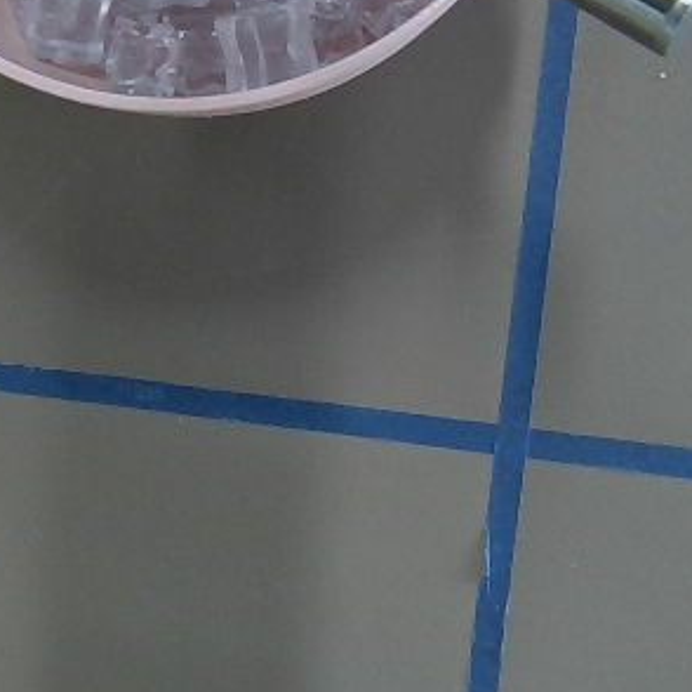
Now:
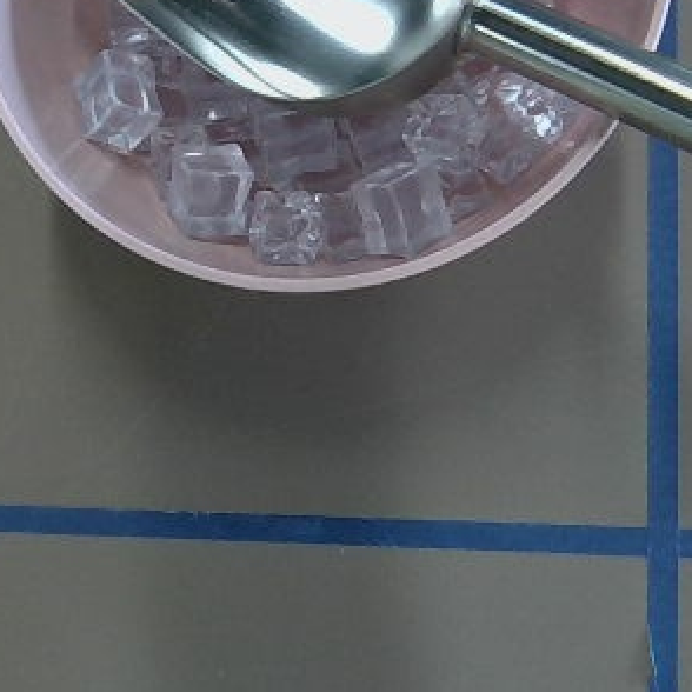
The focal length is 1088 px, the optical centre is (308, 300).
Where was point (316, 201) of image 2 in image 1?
[180, 36]
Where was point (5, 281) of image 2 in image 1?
out of view
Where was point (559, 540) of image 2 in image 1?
[406, 429]
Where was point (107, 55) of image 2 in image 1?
out of view
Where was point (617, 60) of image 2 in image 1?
out of view
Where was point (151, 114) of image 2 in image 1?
out of view
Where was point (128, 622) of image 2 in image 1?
out of view
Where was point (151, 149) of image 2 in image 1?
out of view
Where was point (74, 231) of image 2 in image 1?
out of view
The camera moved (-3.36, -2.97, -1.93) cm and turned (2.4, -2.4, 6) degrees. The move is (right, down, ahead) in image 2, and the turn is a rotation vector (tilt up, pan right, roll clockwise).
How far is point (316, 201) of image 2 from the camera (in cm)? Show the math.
In image 1: (180, 36)
Lens distortion: small
Without the rotation = (180, 36) rotated by (-2.4, 2.4, -6) degrees = (203, 97)
Disparity in x = 203 - 316 = -113 px
Pixels from centre = 203 - 308 = -105 px
Depth = (focal length · move right - pixels from centre · move ahead) / disparity = (1088 · (-3.36) - (-105) · (-1.93)) / (-113) = (-3655.68 - 202.65) / (-113) = -3858.33 / (-113) = 34.1 cm
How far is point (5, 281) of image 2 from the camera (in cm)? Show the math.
In image 1: out of view, so can't triangulate
Depth by eye ≈ 40.6 cm
